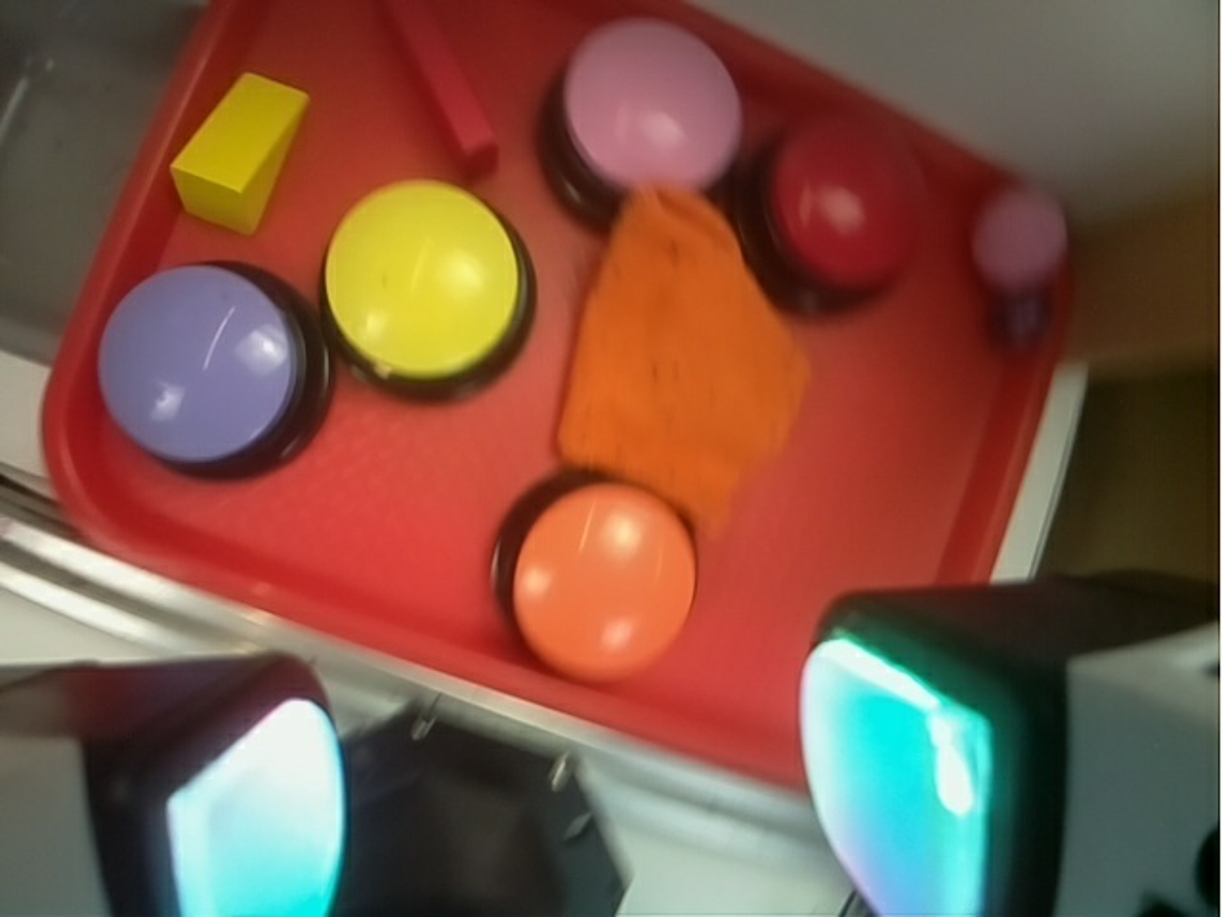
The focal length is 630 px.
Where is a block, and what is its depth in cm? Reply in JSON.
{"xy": [226, 170], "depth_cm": 23.6}
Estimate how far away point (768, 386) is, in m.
0.26
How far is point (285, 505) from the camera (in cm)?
25.5
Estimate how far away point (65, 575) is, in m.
0.25
